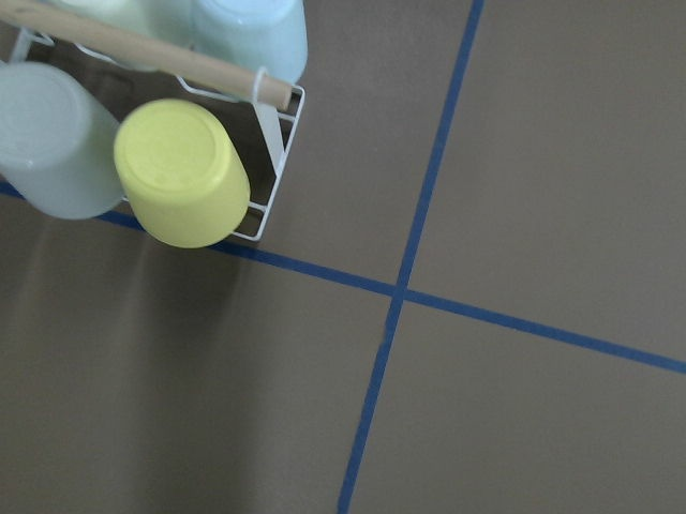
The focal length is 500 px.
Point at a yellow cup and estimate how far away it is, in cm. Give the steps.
Pixel: (179, 166)
Edge pixels: (127, 195), (234, 151)
Apparent size = sqrt((234 - 127)**2 + (195 - 151)**2) = 116 px
Actual size ~ 5.8 cm
Depth = focal length * actual size / apparent size = 500 * 5.8 / 116 = 25.0 cm
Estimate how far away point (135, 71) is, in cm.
39.9
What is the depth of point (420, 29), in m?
0.425
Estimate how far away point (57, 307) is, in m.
0.393
